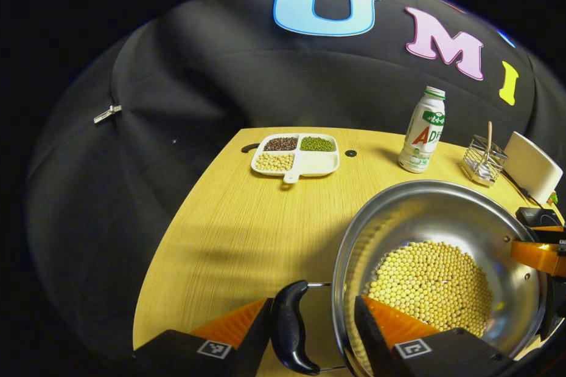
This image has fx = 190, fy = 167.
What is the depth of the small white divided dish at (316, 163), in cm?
35.8
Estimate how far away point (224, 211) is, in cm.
26.6
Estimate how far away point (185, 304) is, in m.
0.16
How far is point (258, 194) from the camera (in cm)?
29.5
